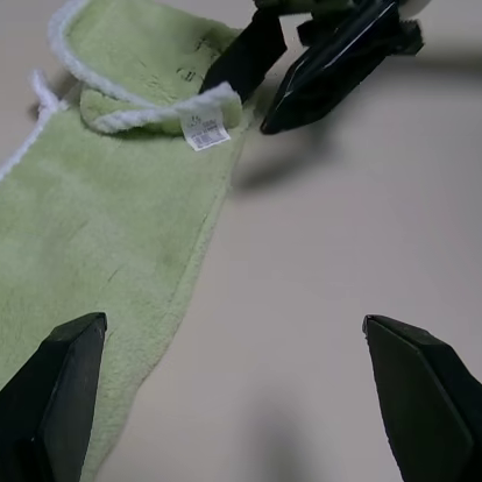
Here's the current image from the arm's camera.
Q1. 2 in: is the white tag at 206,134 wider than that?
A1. nope

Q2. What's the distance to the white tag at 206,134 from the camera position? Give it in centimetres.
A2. 28.6

